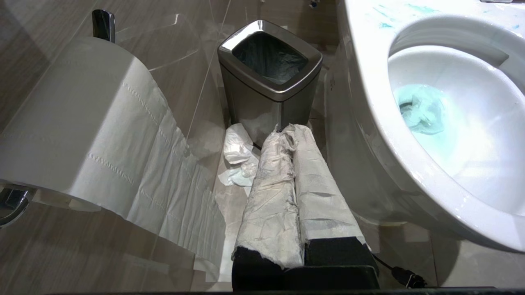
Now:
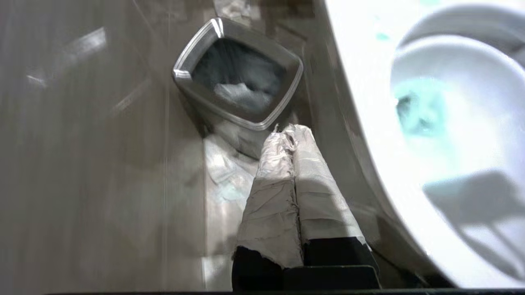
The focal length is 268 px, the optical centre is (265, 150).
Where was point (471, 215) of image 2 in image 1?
hidden
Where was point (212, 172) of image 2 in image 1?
[227, 155]
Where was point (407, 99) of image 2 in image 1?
[410, 102]
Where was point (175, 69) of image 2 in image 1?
[221, 46]
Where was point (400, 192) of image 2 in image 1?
[387, 123]
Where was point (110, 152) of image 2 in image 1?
[165, 56]
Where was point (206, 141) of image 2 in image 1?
[228, 131]
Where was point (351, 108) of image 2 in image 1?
[354, 67]
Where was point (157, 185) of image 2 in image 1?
[185, 118]
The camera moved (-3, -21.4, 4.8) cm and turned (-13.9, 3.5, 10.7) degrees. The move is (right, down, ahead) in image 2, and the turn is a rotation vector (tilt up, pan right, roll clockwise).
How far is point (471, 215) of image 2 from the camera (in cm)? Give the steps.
Same point in image 1: hidden, so can't triangulate
Depth ≈ 43.7 cm
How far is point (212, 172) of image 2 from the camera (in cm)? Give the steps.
Same point in image 1: (227, 155)
Lens distortion: small
Corrected for the turn = (227, 155) rotated by (13.9, -3.5, -10.7) degrees = (205, 98)
Disparity in y = 98 - 172 = -74 px
Pixels from centre = 98 - 150 = -52 px
Depth = (focal length * move down - pixels from centre * move ahead) / disparity = (268 * (-21.4) - (-52) * 4.8) / (-74) = (-5735.2 - (-249.6)) / (-74) = -5485.6 / (-74) = 74.1 cm
